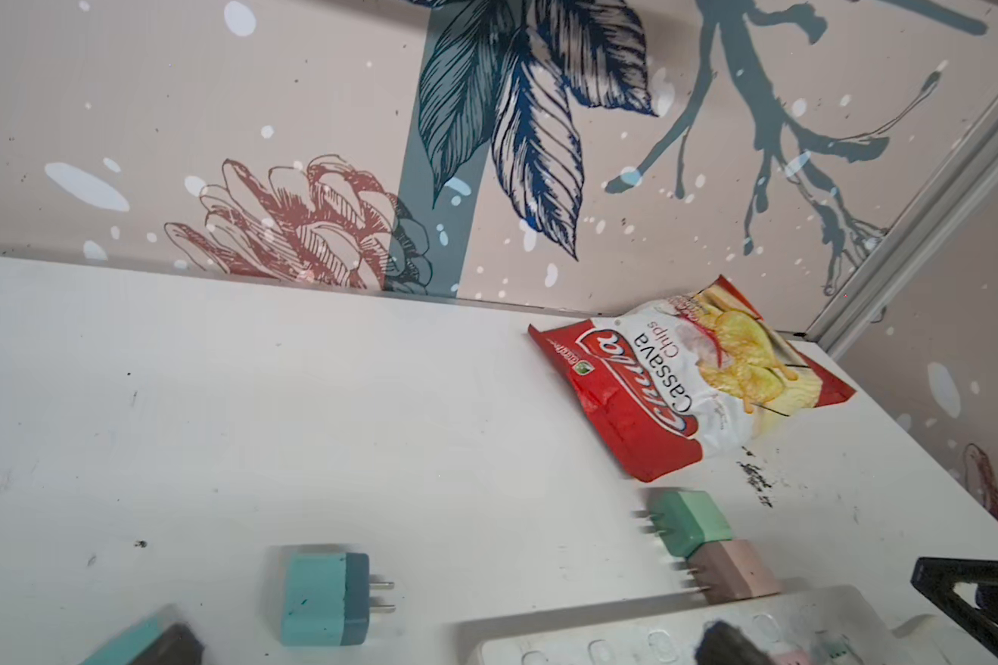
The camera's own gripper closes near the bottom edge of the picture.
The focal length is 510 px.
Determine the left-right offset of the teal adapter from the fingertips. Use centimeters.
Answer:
Left 6.3cm.
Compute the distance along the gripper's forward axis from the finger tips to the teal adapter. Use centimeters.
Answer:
Approx. 13.2cm.
